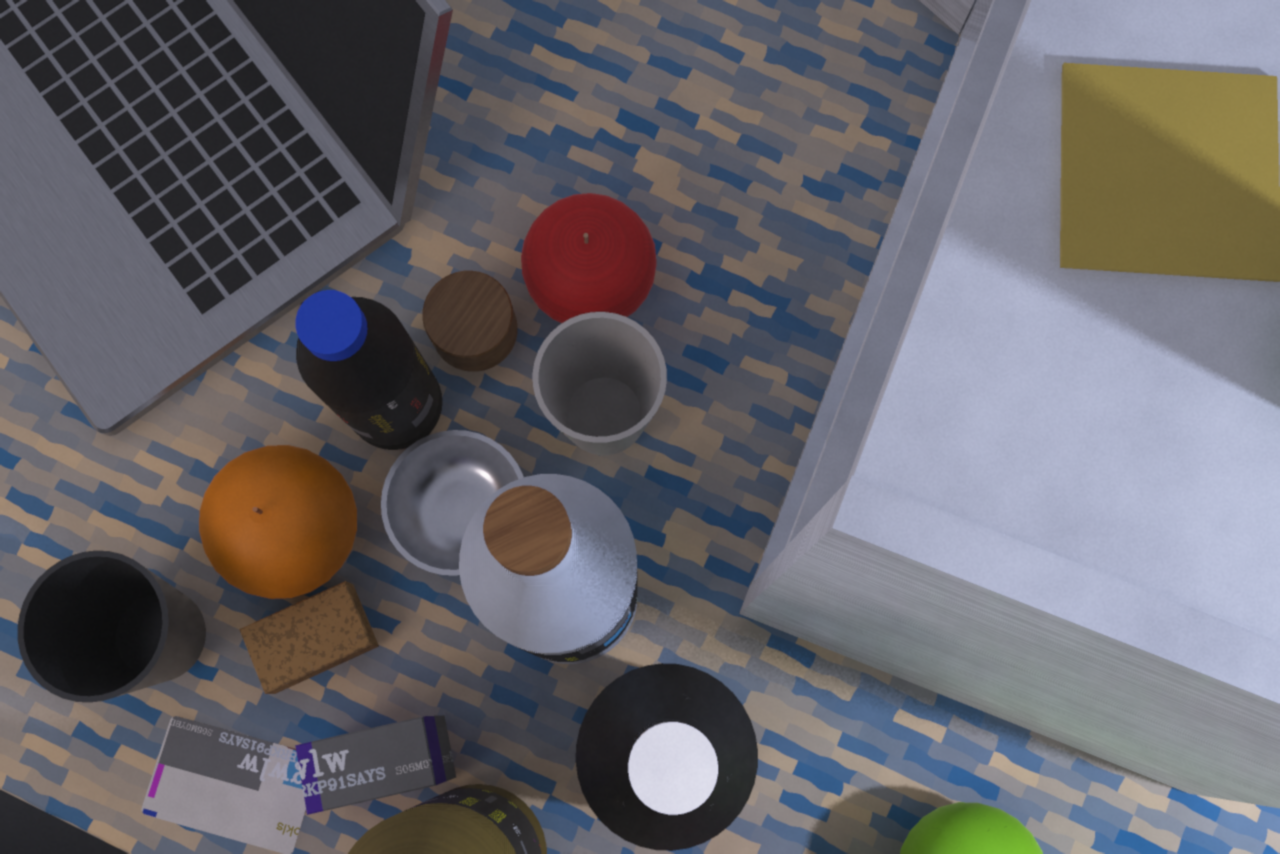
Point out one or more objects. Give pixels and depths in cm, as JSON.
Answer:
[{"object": "bottle", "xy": [551, 568], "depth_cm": 49.3}, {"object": "card", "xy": [227, 785], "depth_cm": 75.7}]

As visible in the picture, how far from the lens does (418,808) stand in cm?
58.4

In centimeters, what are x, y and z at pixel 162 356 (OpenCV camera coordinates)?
(-27.1, -4.0, 79.2)

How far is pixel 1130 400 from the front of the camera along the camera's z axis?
16.02 inches

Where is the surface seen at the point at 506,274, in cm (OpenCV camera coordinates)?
(-7.8, -8.9, 81.4)

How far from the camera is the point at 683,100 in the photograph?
2.740 feet

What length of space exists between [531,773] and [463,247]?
0.993 feet

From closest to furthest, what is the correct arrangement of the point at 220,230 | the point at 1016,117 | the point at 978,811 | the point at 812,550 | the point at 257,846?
the point at 1016,117, the point at 812,550, the point at 978,811, the point at 257,846, the point at 220,230

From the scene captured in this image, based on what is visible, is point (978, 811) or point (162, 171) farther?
point (162, 171)

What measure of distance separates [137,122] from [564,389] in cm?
30.2

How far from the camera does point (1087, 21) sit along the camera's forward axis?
0.430m

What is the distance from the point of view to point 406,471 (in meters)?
0.773

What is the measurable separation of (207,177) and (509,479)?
25.3cm

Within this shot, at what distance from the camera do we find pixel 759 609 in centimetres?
70.8

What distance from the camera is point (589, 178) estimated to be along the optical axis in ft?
2.708

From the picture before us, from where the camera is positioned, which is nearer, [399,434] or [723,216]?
[399,434]

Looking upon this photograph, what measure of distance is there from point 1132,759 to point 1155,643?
340 mm

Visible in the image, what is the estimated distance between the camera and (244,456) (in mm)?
732
